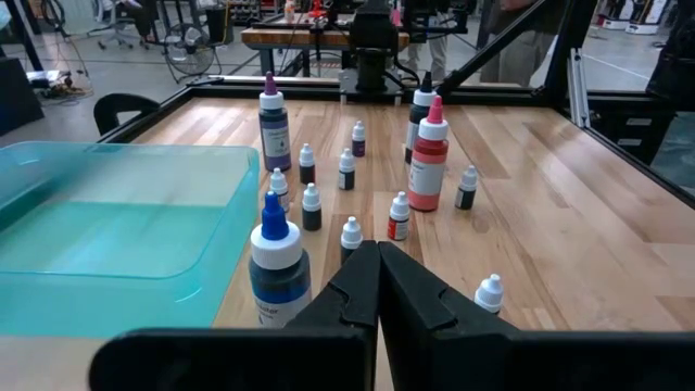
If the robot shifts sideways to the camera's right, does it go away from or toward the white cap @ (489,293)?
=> Toward.
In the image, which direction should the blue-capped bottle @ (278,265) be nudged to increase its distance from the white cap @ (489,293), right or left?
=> Left.
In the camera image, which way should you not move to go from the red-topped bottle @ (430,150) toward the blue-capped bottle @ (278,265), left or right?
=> Right.
